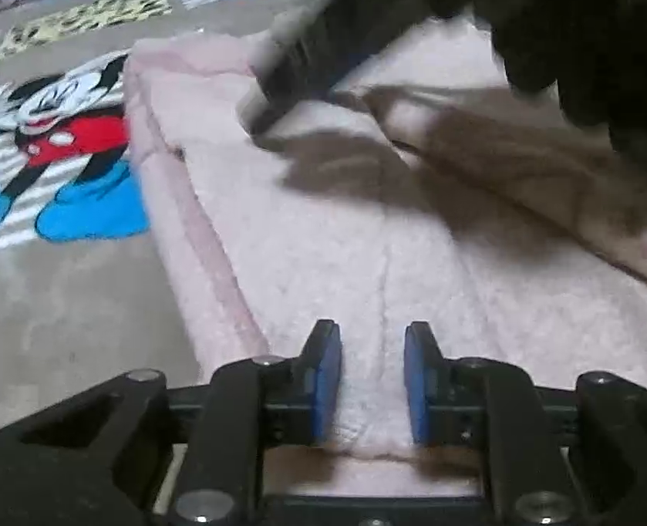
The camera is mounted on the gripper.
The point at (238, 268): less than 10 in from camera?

yes

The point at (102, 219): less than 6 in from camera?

no

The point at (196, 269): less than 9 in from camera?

yes

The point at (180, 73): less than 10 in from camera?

no

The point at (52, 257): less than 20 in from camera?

yes

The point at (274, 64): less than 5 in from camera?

no

